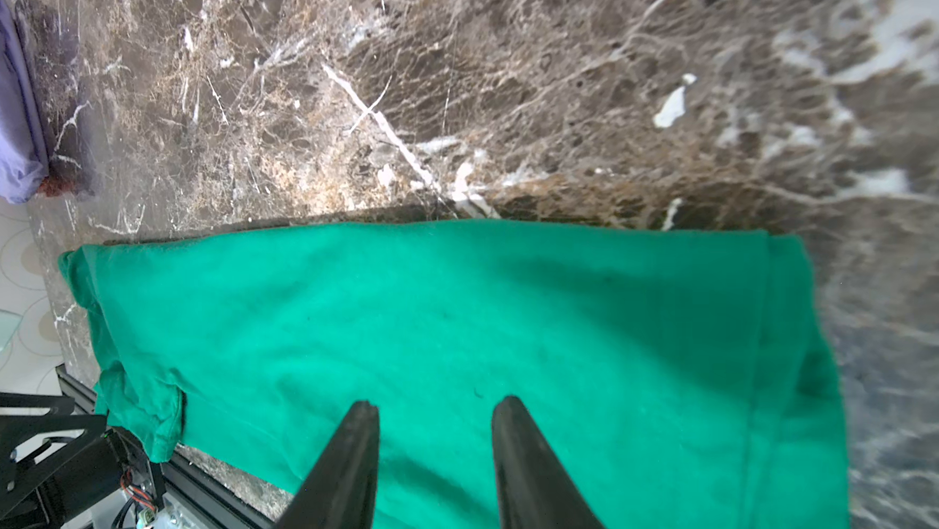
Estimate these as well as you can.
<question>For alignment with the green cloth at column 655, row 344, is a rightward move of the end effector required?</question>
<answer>yes</answer>
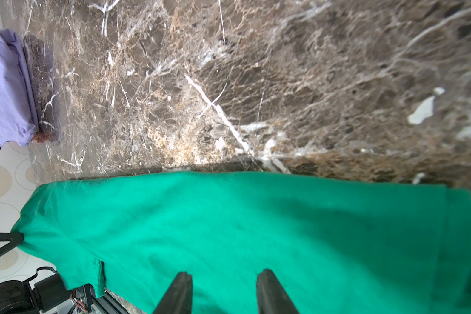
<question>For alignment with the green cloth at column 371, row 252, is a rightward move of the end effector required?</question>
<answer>yes</answer>
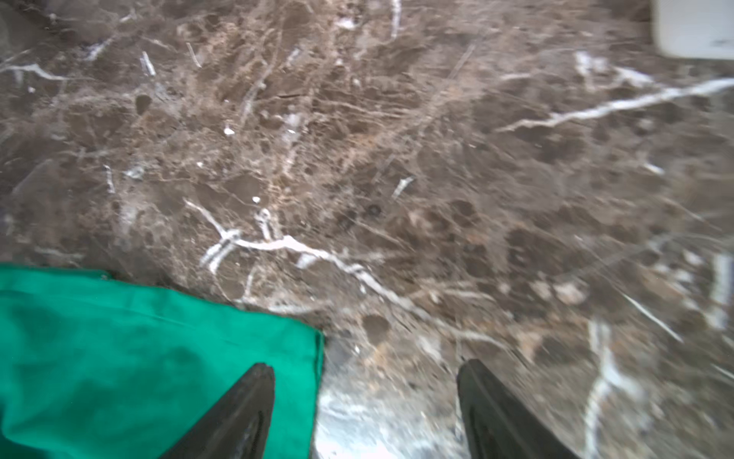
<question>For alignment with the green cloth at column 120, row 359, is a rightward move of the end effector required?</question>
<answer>no</answer>
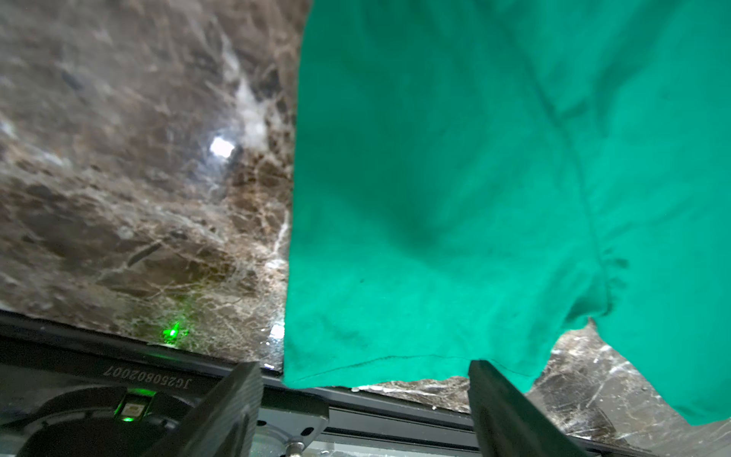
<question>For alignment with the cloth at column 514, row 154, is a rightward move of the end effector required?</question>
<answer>yes</answer>
